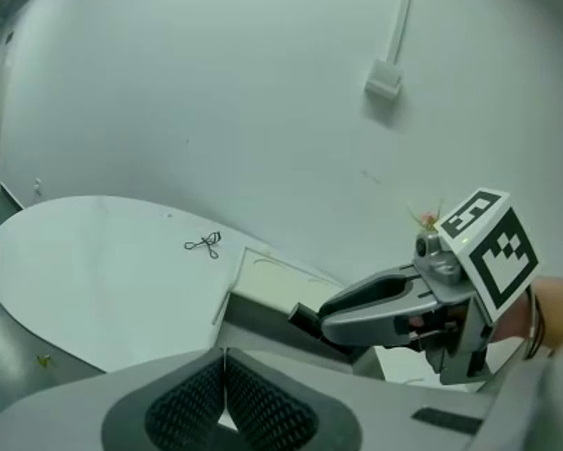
How far off is point (x=112, y=111) from whoever took this picture?
Answer:
670 mm
Which is the far one, point (x=87, y=308) or point (x=181, y=133)?
Answer:
Point (x=181, y=133)
Compute the norm of the vector from point (x=112, y=111) to point (x=87, y=308).
Answer:
911 mm
How far is point (x=321, y=59) from me, looking through this camera?
Answer:
552 mm
Let me check the distance from point (x=230, y=381) to point (x=181, y=133).
Answer:
757 mm
please estimate depth for point (x=230, y=381)
Answer:
89 mm
Say how far point (x=53, y=160) is from point (x=101, y=149).
Answer:
541 mm
Checking: how far is point (x=101, y=149) from my camera right now?
Answer:
715 mm
